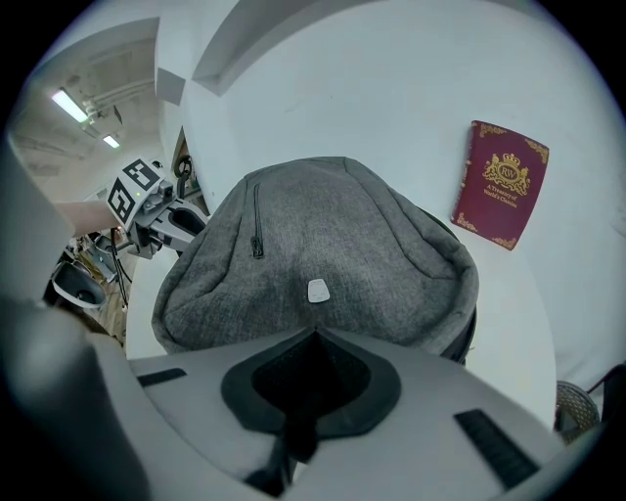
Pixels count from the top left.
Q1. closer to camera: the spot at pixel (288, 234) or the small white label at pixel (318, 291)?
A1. small white label at pixel (318, 291)

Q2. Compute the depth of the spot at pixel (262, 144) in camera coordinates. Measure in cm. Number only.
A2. 54.9

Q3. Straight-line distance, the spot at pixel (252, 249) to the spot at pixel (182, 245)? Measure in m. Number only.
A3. 0.121

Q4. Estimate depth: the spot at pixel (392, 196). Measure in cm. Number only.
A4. 20.7

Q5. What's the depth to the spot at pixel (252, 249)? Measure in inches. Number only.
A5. 7.1

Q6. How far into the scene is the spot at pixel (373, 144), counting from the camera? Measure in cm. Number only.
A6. 31.6

